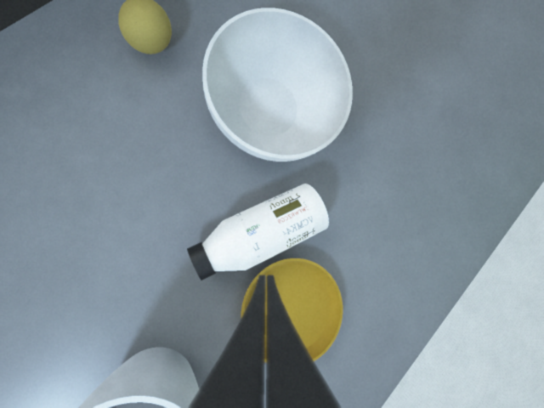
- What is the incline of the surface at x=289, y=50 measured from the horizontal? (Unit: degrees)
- 52 degrees.
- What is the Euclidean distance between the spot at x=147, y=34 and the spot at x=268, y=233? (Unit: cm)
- 19.4 cm.
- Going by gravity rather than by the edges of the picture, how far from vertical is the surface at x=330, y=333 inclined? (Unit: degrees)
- 21 degrees.
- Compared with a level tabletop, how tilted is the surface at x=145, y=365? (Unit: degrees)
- 83 degrees.
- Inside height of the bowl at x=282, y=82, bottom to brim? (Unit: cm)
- 5.1 cm.
